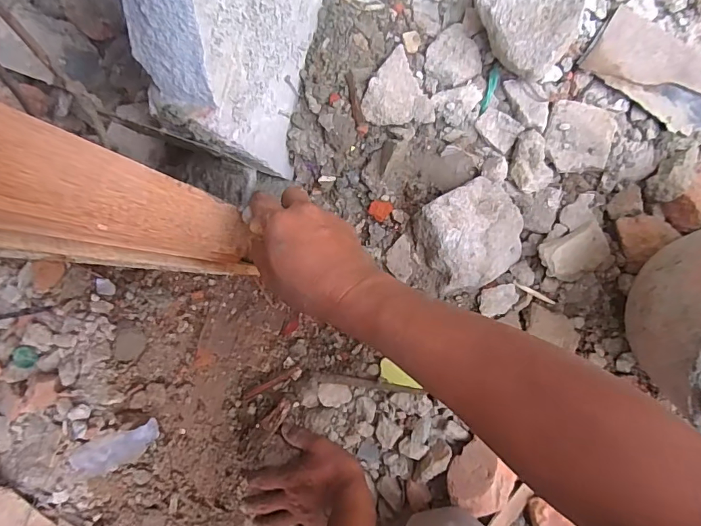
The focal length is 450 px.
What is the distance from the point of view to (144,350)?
0.605 meters

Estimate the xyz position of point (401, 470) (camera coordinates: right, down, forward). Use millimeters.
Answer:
(61, 241, 513)

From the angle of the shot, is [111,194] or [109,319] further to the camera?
[109,319]

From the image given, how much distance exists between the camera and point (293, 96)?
0.505 meters

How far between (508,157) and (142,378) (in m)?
0.543

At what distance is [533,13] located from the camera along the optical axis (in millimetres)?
439

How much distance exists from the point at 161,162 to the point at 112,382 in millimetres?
292

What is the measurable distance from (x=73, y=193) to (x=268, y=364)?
0.377 metres

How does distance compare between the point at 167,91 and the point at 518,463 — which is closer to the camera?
the point at 518,463

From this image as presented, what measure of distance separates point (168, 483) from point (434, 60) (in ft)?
2.067

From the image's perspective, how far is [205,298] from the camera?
1.980 feet

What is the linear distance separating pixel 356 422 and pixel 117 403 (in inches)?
12.54

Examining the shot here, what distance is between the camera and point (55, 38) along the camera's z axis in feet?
1.887

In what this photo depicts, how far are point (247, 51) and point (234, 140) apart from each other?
78 mm

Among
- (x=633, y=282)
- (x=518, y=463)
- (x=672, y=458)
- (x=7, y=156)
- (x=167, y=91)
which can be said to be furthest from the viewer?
(x=633, y=282)

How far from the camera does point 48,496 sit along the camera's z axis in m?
0.590

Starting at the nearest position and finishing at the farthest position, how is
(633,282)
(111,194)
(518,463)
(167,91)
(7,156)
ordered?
(7,156) → (518,463) → (111,194) → (167,91) → (633,282)

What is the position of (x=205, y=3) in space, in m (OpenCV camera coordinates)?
(-0.104, -0.188, 0.331)

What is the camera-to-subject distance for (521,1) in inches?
17.26

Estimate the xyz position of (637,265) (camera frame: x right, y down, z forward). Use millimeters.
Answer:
(318, 3, 480)

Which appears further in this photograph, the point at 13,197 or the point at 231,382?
the point at 231,382

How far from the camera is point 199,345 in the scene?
1.975 ft

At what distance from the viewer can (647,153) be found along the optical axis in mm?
495
